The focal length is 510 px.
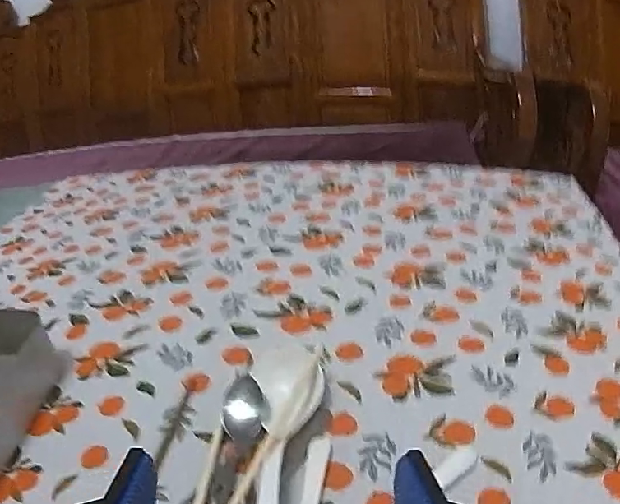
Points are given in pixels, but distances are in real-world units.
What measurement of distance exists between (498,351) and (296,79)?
1122mm

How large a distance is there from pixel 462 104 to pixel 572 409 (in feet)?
3.586

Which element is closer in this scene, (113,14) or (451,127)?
(451,127)

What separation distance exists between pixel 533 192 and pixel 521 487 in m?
0.475

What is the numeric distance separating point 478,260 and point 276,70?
1.018 metres

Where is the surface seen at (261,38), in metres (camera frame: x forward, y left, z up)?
(1.324, 0.125, 0.602)

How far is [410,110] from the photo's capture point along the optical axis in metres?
1.293

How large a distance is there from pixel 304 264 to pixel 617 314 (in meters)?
0.310

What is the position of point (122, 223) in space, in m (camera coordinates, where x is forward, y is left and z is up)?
(0.629, 0.241, 0.043)

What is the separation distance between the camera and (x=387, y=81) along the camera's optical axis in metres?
1.289

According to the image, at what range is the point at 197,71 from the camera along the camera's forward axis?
137.7 cm

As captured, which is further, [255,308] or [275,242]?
[275,242]

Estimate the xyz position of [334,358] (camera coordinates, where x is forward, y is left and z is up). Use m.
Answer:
(0.379, -0.019, -0.081)

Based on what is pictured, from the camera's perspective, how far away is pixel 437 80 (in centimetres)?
126.1

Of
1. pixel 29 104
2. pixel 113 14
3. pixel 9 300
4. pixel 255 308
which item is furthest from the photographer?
pixel 29 104

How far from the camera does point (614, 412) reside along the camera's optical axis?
30.7 centimetres

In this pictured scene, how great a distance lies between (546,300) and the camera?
1.411ft

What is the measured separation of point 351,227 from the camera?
0.568 meters

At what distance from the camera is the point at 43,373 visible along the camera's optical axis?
350mm

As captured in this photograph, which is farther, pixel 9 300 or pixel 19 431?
pixel 9 300

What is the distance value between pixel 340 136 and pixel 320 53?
10.52 inches

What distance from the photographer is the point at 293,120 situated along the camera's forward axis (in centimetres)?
136.2

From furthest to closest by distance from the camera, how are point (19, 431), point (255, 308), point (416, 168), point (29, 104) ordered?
point (29, 104) → point (416, 168) → point (255, 308) → point (19, 431)
